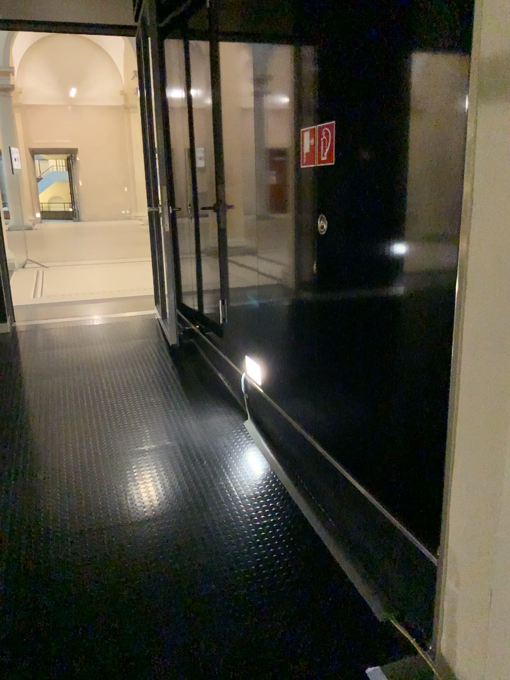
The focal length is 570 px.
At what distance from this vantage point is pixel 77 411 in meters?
3.47

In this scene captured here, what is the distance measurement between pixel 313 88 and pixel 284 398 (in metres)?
1.50

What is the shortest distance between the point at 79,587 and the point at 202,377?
2.05 m

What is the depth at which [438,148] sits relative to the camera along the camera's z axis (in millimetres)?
1510

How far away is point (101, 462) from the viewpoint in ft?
9.44

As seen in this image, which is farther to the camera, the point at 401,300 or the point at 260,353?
the point at 260,353

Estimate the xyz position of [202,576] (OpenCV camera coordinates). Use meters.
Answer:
(-0.19, 0.91, 2.11)

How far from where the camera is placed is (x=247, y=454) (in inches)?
117

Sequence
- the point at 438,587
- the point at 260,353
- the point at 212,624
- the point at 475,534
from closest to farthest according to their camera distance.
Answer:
1. the point at 475,534
2. the point at 438,587
3. the point at 212,624
4. the point at 260,353

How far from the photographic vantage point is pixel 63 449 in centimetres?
299

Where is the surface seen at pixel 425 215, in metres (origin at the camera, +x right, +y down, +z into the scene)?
(0.48, -0.33, 1.58)

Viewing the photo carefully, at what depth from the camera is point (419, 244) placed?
162 cm

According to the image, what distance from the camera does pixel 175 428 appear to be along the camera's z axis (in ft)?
10.7

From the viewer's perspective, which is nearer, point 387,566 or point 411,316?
point 411,316

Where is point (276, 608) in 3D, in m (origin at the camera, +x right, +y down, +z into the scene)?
(0.08, 0.96, 1.96)

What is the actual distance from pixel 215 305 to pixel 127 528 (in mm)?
2385

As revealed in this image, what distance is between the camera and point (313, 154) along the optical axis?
2166 millimetres

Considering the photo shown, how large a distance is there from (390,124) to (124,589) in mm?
1826

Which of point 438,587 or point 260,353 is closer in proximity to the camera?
point 438,587

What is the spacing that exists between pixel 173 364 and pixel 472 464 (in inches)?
119

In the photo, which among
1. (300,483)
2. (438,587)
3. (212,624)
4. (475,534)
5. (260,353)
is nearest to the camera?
(475,534)

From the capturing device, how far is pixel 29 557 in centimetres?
221

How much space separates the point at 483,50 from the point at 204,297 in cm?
341
